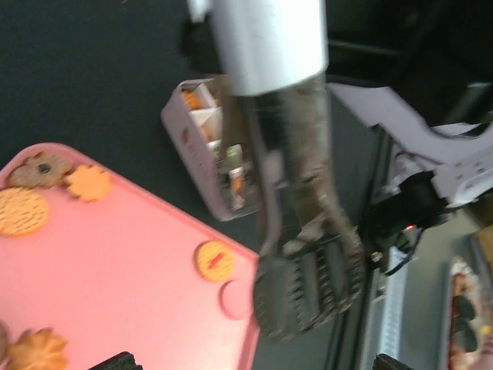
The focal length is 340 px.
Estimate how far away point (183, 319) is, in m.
0.348
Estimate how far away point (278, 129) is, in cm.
7.0
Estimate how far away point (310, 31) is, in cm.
6.1
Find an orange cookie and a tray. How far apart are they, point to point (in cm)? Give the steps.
Orange cookie: at (16, 207), depth ≈ 29.5 cm
Tray: at (98, 277), depth ≈ 31.9 cm
Gap in the image plane ≈ 9.2 cm
Depth gap = 31.9 - 29.5 = 2.4 cm
Distance = √(gap in the image plane² + depth gap²) = √(9.2² + 2.4²) = 9.5 cm
